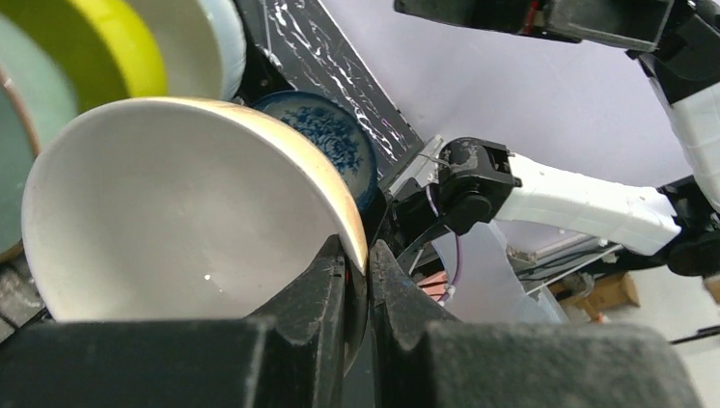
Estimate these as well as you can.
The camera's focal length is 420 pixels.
1. For my depth test, please say which of point (411, 207) and point (392, 291) is the farther object. Tell me briefly.
It's point (411, 207).
2. Give me the range from the camera to point (492, 125). Round it. Tell me briefly.
About 70 cm from the camera.
3. What's the additional depth of point (458, 309) compared with point (306, 163)? Round it. Tell me briefly.
The gap is 42 cm.
4. which is nearer, point (588, 122) or point (357, 254)
Tell me briefly.
Point (357, 254) sits closer.
5. Find the distance between point (306, 163) and point (411, 207). Round it. Tell me briefly.
The distance is about 37 cm.
